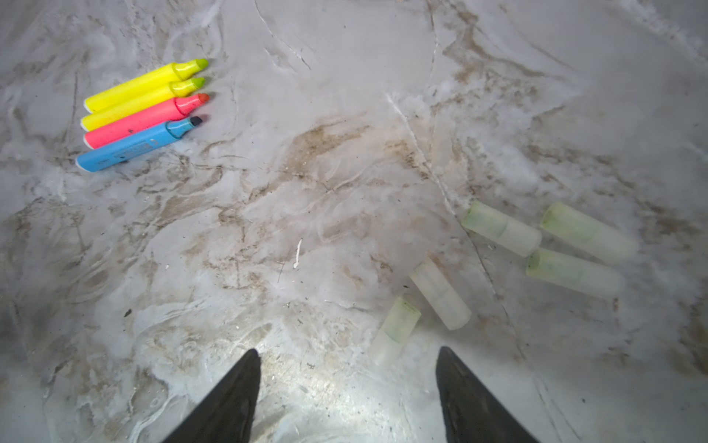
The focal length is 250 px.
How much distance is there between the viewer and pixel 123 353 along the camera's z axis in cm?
19.4

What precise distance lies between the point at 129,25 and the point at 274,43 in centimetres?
16.4

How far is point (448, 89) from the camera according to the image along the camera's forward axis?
0.523 ft

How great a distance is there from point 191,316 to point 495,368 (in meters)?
0.202

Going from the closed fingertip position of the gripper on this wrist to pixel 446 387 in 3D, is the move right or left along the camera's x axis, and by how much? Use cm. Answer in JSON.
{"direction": "right", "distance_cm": 3.4}

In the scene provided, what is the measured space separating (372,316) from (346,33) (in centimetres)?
18.7

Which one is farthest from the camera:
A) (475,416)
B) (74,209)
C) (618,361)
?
(74,209)

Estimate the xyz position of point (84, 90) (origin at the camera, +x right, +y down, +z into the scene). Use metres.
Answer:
(-0.258, -0.117, 0.242)

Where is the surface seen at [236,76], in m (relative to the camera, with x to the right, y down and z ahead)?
(-0.091, -0.108, 0.201)

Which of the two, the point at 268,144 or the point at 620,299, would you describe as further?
the point at 268,144

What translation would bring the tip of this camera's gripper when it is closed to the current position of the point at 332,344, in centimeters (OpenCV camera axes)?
(-0.9, 2.4, 6.3)

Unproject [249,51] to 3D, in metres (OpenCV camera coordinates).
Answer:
(-0.080, -0.127, 0.201)

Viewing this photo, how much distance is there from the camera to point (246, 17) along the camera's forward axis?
20.6cm

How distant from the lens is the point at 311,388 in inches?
6.17

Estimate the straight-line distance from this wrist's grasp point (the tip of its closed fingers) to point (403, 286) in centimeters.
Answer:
6.8

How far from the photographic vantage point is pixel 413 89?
165mm

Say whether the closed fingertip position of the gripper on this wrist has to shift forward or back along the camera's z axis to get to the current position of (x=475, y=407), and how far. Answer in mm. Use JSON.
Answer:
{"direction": "back", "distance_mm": 28}

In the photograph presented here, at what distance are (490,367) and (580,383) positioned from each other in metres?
0.041

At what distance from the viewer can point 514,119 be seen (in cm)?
14.8

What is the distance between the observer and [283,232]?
0.175 meters

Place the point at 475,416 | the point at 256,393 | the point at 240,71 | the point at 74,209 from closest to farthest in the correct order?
1. the point at 475,416
2. the point at 256,393
3. the point at 240,71
4. the point at 74,209

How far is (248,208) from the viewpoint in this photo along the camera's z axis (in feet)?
0.602

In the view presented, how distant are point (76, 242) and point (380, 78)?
290mm

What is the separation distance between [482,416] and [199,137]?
0.775 ft

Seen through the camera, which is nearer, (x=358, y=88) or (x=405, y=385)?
(x=405, y=385)

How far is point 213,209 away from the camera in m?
0.191

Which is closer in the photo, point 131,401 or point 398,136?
point 398,136
